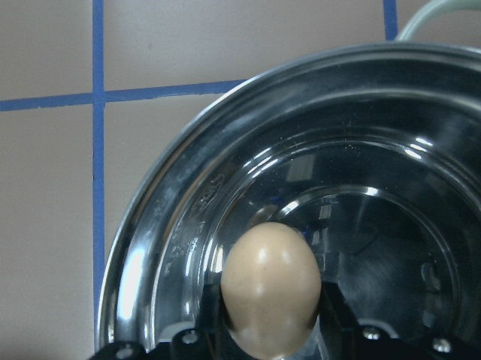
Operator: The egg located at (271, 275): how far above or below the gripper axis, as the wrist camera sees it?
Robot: 20 mm up
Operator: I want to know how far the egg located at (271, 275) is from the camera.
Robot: 144 mm
